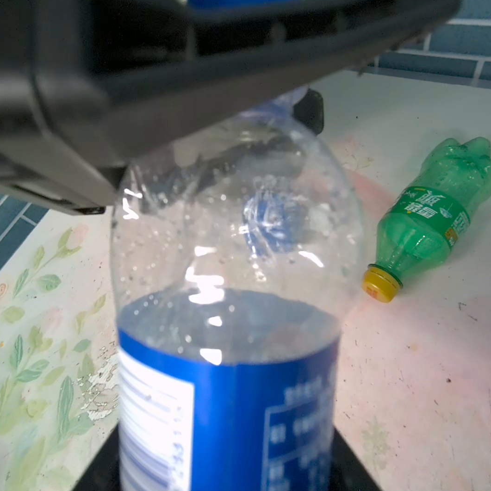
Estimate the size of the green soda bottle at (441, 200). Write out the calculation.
Real size ≈ 17.1 cm
Endpoints: (372, 296), (487, 139)
Size in pixels = sqrt((487 - 372)^2 + (296 - 139)^2) = 195 px
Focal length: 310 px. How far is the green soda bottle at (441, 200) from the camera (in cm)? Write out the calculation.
Depth = focal length * real size / size in pixels = 310 * 17.1 / 195 = 27.2 cm
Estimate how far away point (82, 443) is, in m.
0.359
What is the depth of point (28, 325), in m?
0.473
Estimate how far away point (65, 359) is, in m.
0.420
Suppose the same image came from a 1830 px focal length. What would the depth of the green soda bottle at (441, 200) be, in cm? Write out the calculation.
Depth = focal length * real size / size in pixels = 1830 * 17.1 / 195 = 160.5 cm
